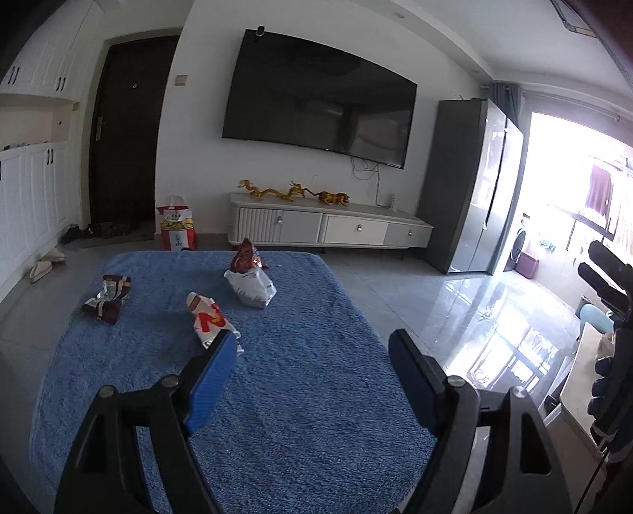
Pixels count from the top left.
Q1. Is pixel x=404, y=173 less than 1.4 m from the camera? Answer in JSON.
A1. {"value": false}

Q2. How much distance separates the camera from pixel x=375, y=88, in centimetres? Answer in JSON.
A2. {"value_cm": 155.4}

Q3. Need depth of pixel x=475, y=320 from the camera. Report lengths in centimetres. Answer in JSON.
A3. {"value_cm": 139.9}

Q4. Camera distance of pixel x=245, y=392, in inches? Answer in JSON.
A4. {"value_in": 11.0}

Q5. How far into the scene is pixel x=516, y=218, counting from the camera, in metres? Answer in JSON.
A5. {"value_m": 2.065}

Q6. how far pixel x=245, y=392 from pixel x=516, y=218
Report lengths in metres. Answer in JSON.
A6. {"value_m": 3.148}

